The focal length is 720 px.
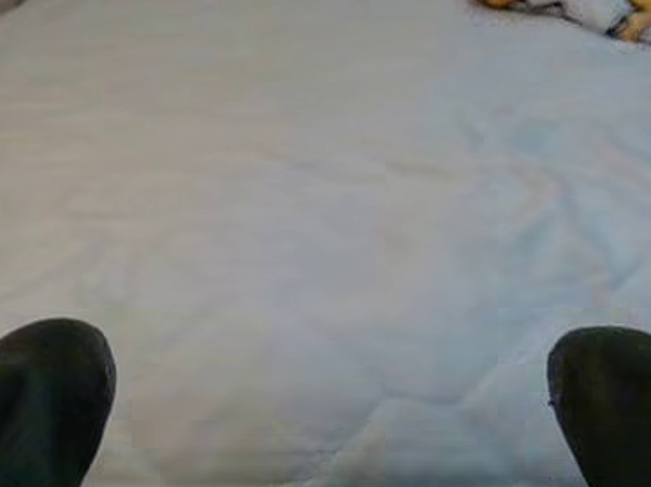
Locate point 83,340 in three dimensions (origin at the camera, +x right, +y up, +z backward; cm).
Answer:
(-3.2, -1.3, -9.5)

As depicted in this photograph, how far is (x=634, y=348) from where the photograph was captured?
0.299 feet

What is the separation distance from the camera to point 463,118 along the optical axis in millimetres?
591

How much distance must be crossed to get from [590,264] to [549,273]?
2.2cm

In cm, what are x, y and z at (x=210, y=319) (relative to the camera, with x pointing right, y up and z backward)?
(-6.6, -4.4, -41.1)

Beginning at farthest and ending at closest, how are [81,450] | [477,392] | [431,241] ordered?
[431,241] → [477,392] → [81,450]

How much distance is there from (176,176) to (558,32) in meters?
0.417

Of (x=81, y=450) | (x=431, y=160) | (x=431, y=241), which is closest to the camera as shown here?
(x=81, y=450)

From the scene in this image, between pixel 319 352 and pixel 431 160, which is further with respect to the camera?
pixel 431 160

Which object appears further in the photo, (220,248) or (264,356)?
(220,248)

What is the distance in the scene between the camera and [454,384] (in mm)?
367

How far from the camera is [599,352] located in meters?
0.096

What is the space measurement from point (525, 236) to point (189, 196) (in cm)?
24.0

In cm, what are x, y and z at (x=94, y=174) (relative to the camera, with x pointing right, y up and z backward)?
(-19.0, 5.6, -58.9)

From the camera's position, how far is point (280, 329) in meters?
0.399

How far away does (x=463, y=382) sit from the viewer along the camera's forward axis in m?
0.367

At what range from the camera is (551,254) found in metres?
0.418

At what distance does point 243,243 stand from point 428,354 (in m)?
0.149

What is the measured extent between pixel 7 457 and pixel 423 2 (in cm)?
91.0

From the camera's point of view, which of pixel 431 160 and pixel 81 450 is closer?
pixel 81 450

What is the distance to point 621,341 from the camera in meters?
0.095

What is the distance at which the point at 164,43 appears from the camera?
0.935 metres

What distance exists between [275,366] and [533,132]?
0.940 feet
